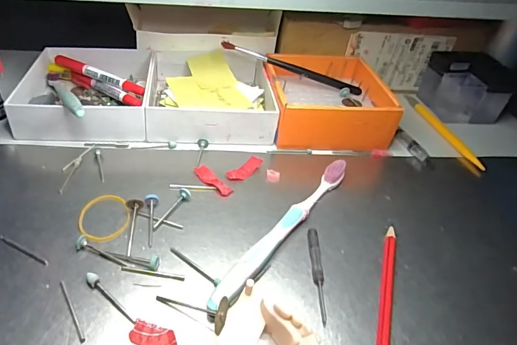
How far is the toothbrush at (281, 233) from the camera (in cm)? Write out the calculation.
Edge pixels: (344, 160), (208, 311)
Actual size across the line of sight ≈ 15.6 cm
Size in the image = sqrt((344 - 208)^2 + (311 - 160)^2) = 203 px
Focal length ≈ 380 px
Depth = focal length * actual size / size in the image = 380 * 15.6 / 203 = 29.2 cm
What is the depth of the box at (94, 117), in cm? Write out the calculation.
Edge pixels: (5, 110), (144, 110)
Actual size across the line of sight ≈ 15.4 cm
Size in the image = 144 - 5 = 139 px
Depth = focal length * actual size / size in the image = 380 * 15.4 / 139 = 42.1 cm
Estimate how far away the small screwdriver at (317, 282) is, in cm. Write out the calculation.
Edge pixels: (311, 228), (324, 326)
Actual size across the line of sight ≈ 6.9 cm
Size in the image = sqrt((324 - 311)^2 + (326 - 228)^2) = 99 px
Depth = focal length * actual size / size in the image = 380 * 6.9 / 99 = 26.5 cm
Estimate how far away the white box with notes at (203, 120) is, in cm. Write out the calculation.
Edge pixels: (144, 111), (278, 111)
Actual size across the line of sight ≈ 15.1 cm
Size in the image = 278 - 144 = 134 px
Depth = focal length * actual size / size in the image = 380 * 15.1 / 134 = 42.8 cm
